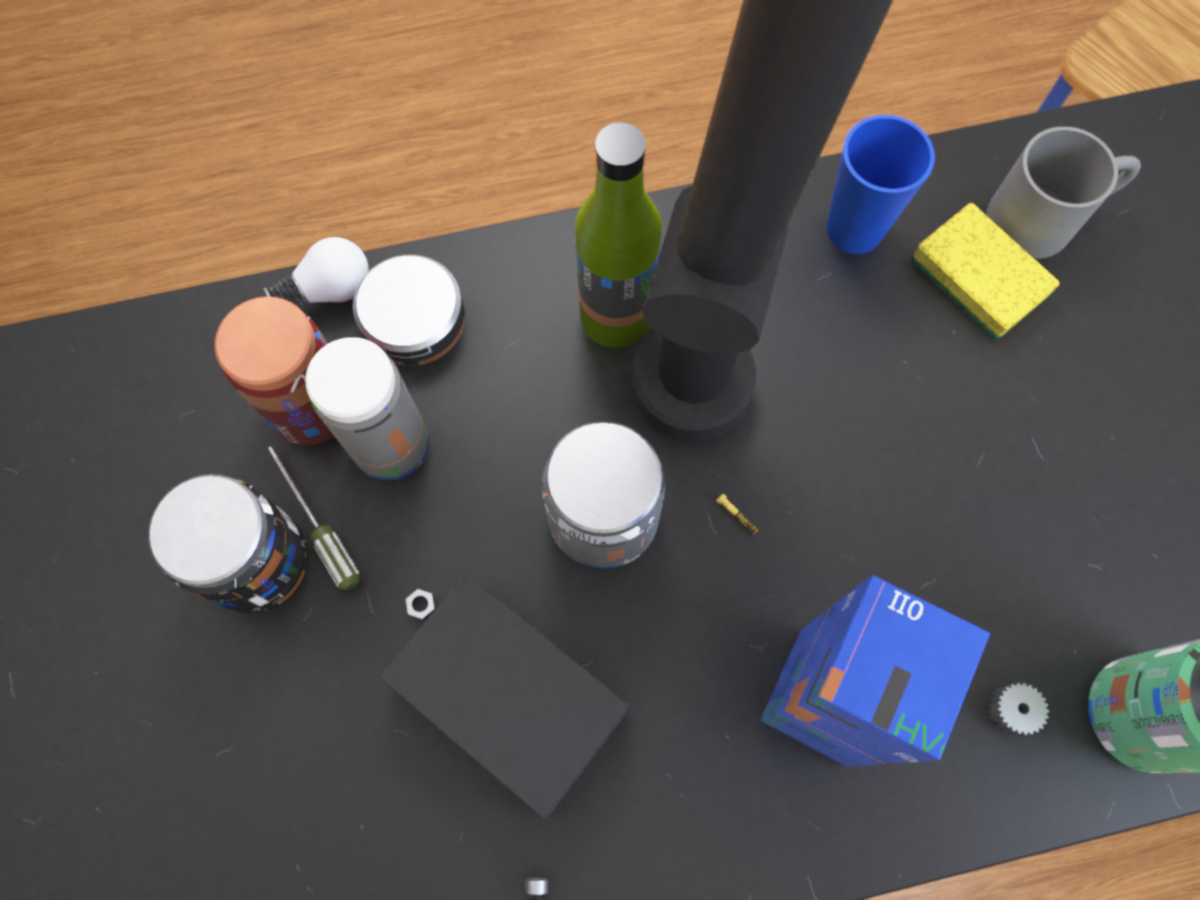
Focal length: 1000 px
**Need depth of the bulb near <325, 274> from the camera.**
about 78.2 centimeters

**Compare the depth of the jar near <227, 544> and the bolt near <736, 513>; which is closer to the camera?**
the jar

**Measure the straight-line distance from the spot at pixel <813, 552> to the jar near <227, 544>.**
about 41.8 centimeters

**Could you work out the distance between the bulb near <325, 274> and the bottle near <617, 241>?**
about 25.5 centimeters

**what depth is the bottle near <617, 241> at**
about 66.5 centimeters

